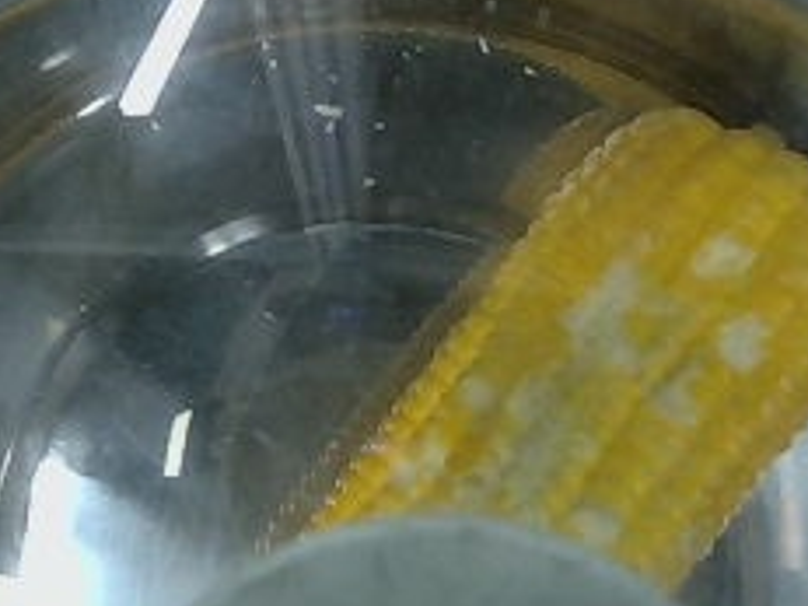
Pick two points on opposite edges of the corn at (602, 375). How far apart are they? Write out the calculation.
Physical span ≈ 4.9 cm
Edges: (481, 284), (749, 487)
Apparent span = √((749 − 481)² + (487 − 284)²) = 336 px
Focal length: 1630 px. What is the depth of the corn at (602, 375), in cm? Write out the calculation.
Depth = focal length × physical span ÷ apparent span = 1630 × 4.9 ÷ 336 = 23.8 cm
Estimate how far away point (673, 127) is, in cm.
24.2
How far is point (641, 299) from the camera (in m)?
0.231
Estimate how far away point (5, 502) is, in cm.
27.9
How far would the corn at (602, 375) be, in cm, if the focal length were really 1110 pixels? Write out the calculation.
Depth = focal length × physical span ÷ apparent span = 1110 × 4.9 ÷ 336 = 16.2 cm
